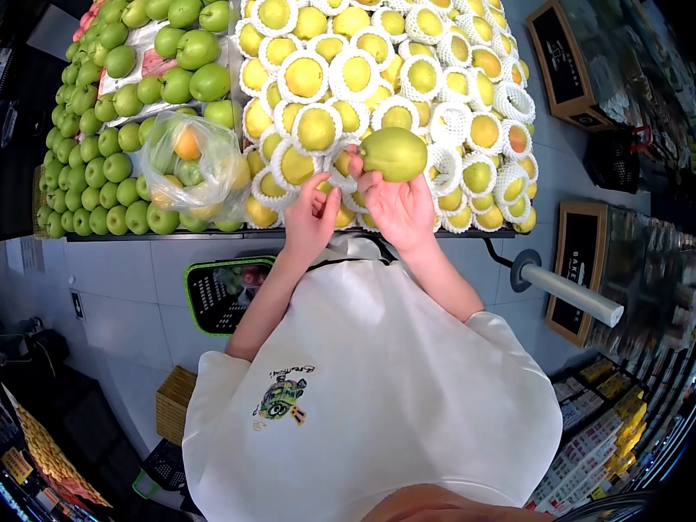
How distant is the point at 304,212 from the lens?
37.4cm

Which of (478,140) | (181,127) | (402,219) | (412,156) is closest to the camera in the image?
(412,156)

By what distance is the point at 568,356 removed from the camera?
72.00 inches

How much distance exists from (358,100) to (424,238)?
0.250m

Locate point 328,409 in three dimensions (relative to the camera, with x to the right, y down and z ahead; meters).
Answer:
(-0.016, 0.143, 0.228)

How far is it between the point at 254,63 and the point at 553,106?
197.7 cm

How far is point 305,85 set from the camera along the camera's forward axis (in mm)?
362

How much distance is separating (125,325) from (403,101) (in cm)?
227.7

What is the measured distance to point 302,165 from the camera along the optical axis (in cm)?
42.3

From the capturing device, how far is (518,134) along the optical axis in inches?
16.83

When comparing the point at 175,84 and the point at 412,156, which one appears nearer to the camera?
the point at 412,156

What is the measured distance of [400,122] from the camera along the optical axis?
39.5 centimetres

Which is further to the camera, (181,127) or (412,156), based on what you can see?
(181,127)

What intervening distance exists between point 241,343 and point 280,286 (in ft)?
0.393

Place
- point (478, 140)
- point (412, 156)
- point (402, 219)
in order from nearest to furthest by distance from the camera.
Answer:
point (412, 156), point (402, 219), point (478, 140)

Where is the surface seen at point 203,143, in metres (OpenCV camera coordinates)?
(-0.271, -0.221, 0.415)

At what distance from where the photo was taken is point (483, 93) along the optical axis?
39.6 cm

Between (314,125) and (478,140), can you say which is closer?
(314,125)

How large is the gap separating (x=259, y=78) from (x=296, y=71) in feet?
0.324

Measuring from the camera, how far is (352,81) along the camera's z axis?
14.24 inches

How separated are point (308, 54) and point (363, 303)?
0.406 meters

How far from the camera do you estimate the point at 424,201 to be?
32.6 cm

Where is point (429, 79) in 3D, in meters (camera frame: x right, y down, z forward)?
(0.149, -0.311, 0.372)
